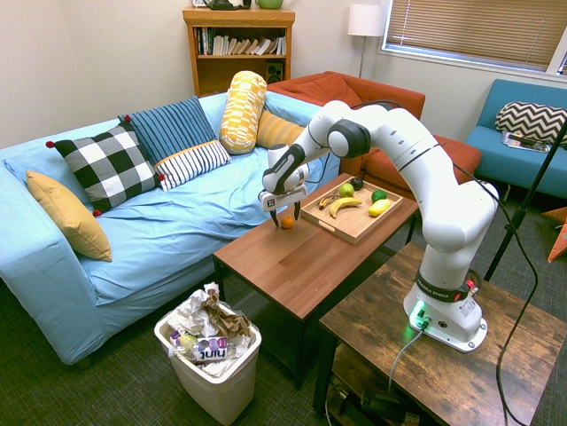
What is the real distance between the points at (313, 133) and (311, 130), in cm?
1.6
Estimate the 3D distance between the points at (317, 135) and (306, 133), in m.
0.048
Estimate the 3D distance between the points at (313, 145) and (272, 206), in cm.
41.0
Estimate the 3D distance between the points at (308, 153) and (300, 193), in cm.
37.0
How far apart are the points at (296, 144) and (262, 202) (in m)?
0.361
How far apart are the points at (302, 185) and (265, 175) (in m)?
0.231
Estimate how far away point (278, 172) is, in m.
1.161
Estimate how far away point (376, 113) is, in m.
0.899
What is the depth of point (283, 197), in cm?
140.2
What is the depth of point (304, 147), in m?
1.066
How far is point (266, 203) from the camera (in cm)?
138.1
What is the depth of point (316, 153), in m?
1.065
